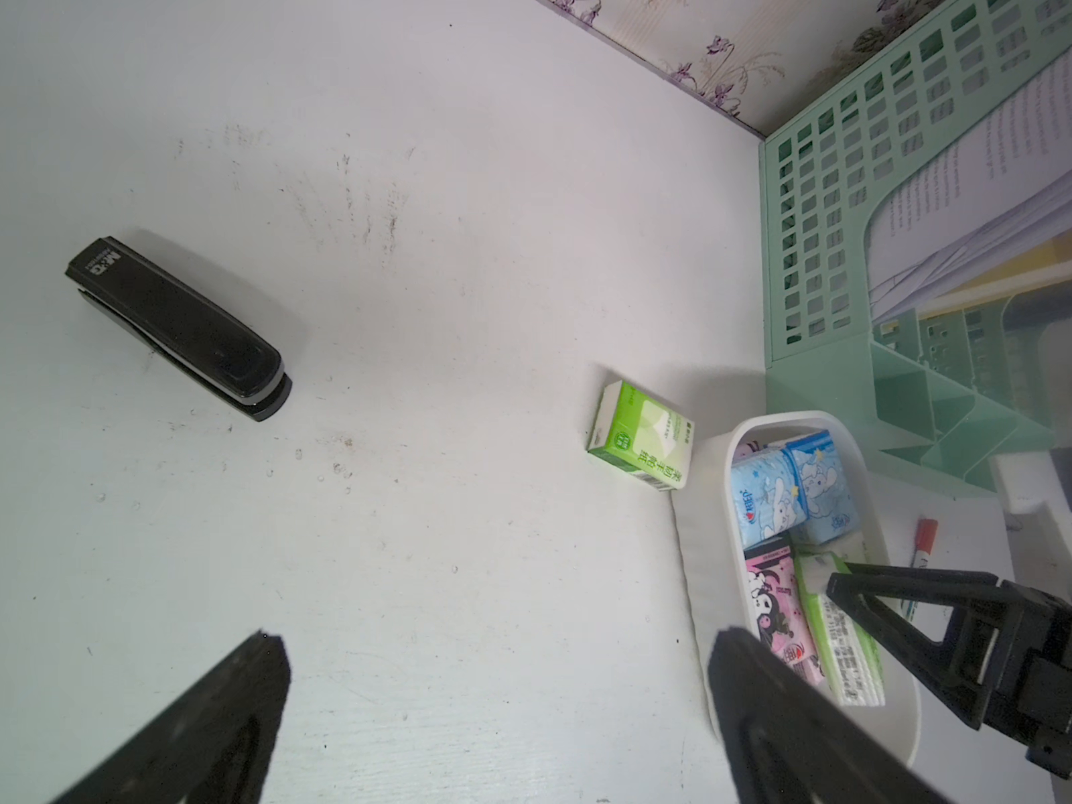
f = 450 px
> Set the gripper width for the green pack at x=641, y=437: how wide is it?
Options: 5.5 cm | 2.9 cm
5.5 cm
> What is the maximum extent of the green pack at x=641, y=437?
Options: 7.8 cm | 4.9 cm | 12.5 cm | 3.0 cm
7.8 cm
> What's the camera depth reading for the marker?
Options: 49.4 cm | 106.0 cm | 227.5 cm
49.4 cm
